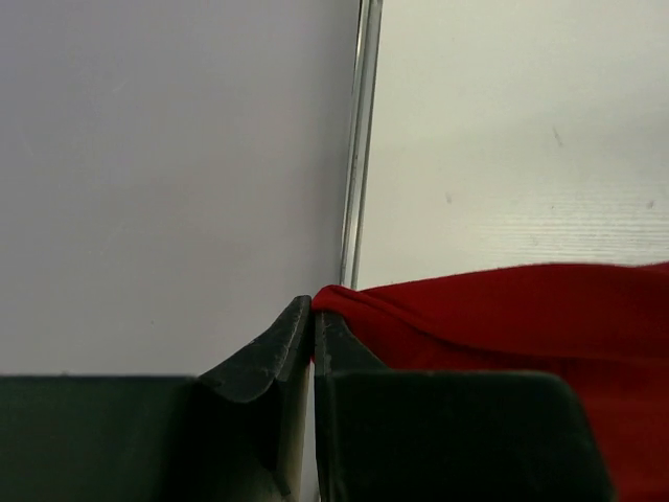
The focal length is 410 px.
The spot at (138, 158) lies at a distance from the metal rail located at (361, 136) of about 0.254 meters.
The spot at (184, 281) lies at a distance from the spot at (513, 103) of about 0.345 meters.
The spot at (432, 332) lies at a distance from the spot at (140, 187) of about 0.273 meters.
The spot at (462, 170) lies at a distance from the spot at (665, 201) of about 0.163 meters.
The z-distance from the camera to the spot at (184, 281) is 0.372 meters.
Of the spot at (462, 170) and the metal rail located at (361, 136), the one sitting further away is the metal rail located at (361, 136).
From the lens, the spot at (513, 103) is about 0.376 meters away.
